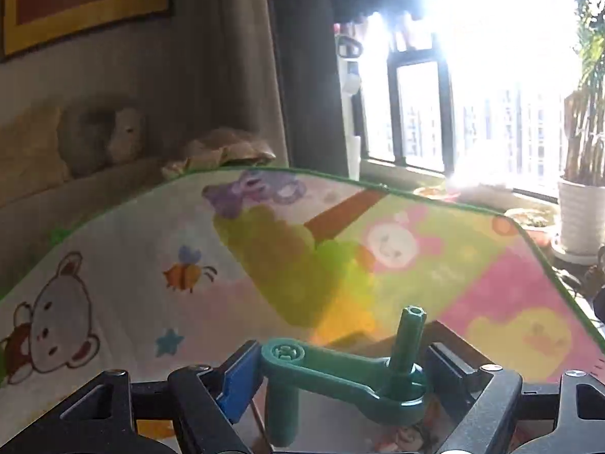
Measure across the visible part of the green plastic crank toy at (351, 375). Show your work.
Real size: about 5.3 cm
Edges: (267, 390), (417, 364)
Size in the image = sqrt((417 - 267)^2 + (390 - 364)^2) = 152 px
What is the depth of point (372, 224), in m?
0.548
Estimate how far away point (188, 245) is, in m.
0.539
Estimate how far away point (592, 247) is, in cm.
158.8
